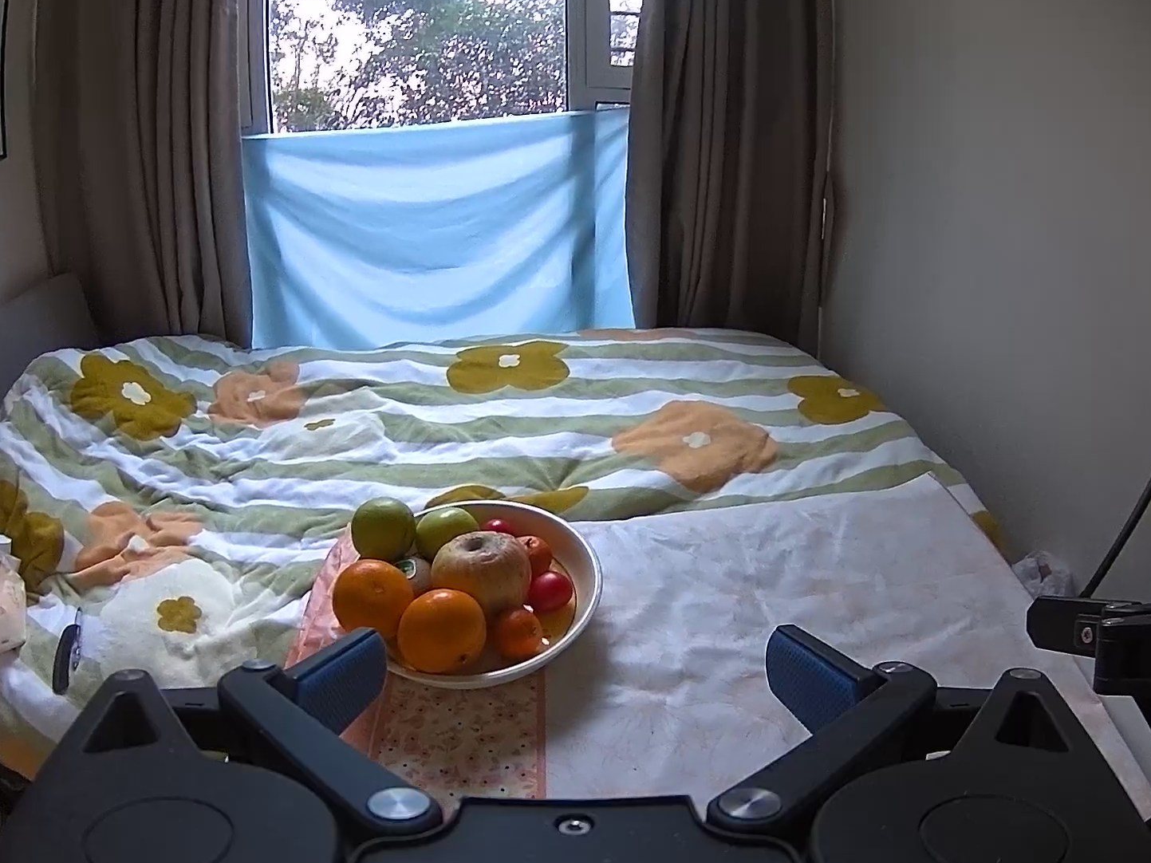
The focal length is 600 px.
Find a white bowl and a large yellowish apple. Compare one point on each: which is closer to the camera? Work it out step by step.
White bowl: pixel (576, 557), depth ≈ 48.0 cm
Large yellowish apple: pixel (487, 564), depth ≈ 40.7 cm
Comparison: 40.7 < 48.0
Answer: large yellowish apple
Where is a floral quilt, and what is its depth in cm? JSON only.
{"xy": [172, 488], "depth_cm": 92.4}
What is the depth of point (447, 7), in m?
1.19
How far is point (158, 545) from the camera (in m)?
0.80
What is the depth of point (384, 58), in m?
1.24
